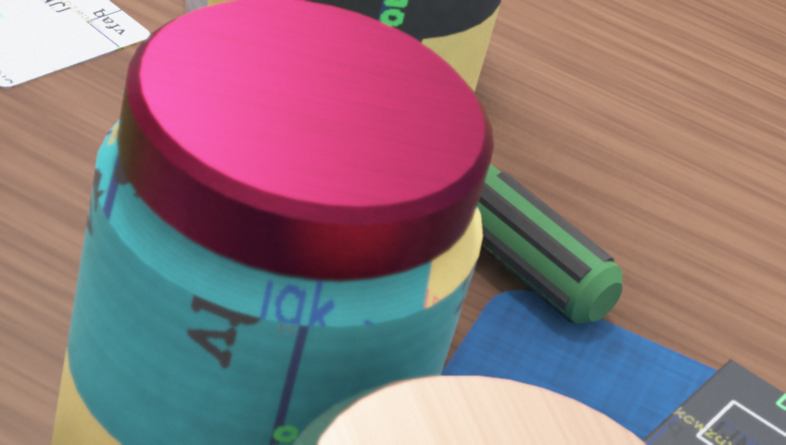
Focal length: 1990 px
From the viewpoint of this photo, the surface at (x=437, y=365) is 33.1cm away.
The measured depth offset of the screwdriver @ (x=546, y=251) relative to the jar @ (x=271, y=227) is 20.7cm.
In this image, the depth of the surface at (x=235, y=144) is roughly 30.0cm.
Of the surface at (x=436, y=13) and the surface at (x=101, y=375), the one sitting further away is the surface at (x=436, y=13).
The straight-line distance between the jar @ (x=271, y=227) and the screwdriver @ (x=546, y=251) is 21.4cm.
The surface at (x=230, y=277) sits 30.2cm from the camera.
